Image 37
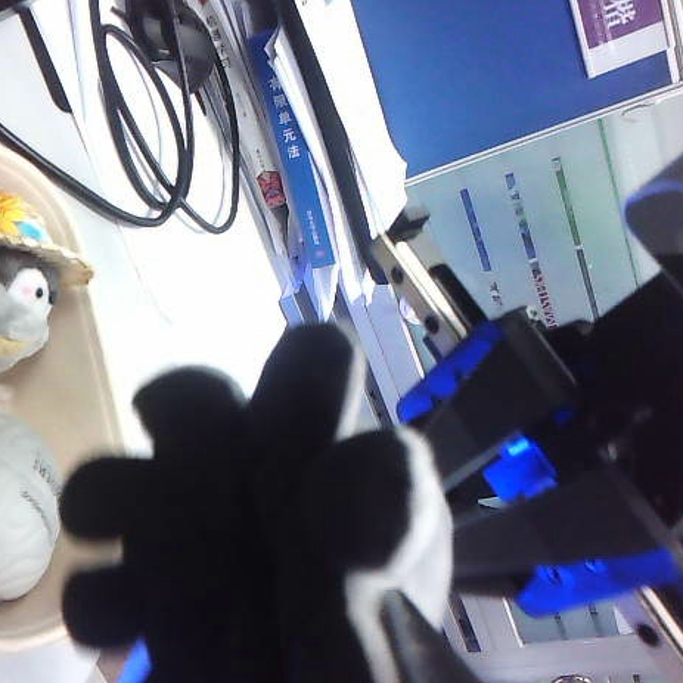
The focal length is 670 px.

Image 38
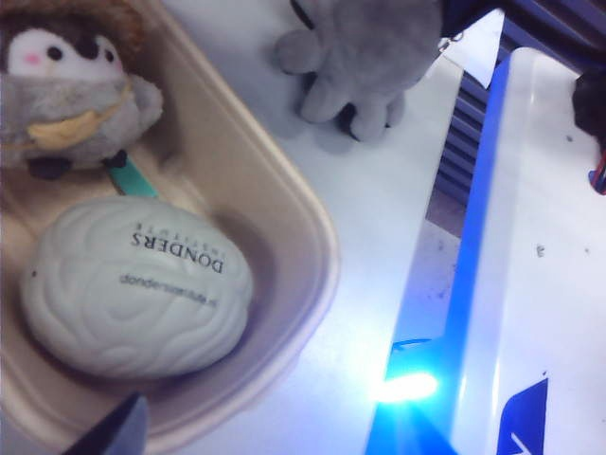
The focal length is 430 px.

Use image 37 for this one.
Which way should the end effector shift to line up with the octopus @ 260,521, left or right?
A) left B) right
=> B)
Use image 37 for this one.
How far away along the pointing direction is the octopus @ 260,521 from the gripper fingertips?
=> 1.2 centimetres.
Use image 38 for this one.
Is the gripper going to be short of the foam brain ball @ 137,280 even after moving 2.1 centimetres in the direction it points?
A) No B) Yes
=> B)
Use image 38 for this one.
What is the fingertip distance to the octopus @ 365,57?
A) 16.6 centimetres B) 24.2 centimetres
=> A)
